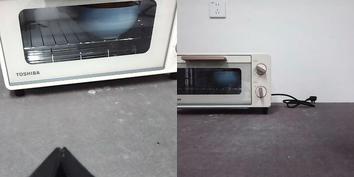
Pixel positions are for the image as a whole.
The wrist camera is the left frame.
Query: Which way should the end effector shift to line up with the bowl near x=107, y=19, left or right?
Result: Right, that's it.
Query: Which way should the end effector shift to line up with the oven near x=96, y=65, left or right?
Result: Right, that's it.
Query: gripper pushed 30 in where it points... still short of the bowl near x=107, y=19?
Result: No
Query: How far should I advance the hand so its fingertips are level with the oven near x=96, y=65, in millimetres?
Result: Roughly 296 mm.
